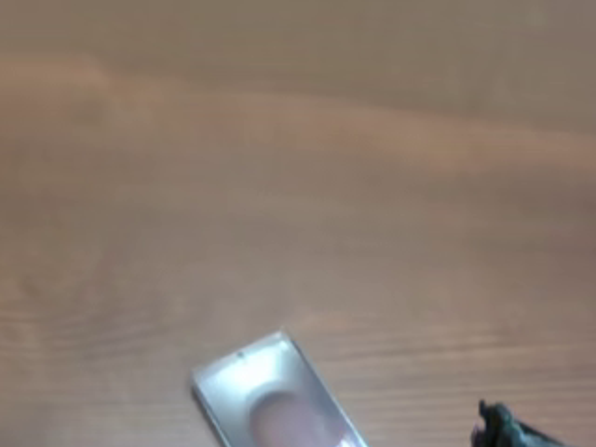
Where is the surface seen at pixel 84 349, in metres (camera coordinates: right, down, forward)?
(-0.141, 0.084, 0.384)

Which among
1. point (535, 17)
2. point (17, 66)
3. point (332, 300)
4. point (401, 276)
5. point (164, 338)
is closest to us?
point (164, 338)

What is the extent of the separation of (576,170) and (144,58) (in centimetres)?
42.9

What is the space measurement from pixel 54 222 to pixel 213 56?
23.1 centimetres

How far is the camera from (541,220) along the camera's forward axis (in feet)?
1.890

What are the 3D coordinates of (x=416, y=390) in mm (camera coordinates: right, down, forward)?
(79, 115, 436)

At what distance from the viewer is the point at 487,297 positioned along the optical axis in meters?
0.506

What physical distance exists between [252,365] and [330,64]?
317 mm

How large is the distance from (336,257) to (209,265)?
0.336 ft

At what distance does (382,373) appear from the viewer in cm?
43.6

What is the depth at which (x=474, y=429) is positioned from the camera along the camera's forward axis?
1.411 feet

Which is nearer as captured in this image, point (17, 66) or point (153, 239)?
point (153, 239)

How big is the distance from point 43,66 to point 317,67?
0.260 metres

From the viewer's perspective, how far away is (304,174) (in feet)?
1.762

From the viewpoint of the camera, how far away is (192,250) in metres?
0.455

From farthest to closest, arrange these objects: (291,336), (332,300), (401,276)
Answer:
1. (401,276)
2. (332,300)
3. (291,336)

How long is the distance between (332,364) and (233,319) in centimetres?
7.5

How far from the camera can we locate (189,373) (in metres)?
0.394

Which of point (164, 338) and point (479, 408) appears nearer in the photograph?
point (164, 338)

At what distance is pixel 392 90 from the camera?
62.3 centimetres

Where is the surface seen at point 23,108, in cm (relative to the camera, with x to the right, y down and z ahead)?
(-23.9, -10.1, 49.7)

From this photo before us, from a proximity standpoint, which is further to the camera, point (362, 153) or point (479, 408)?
point (362, 153)

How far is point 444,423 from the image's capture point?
1.400 ft
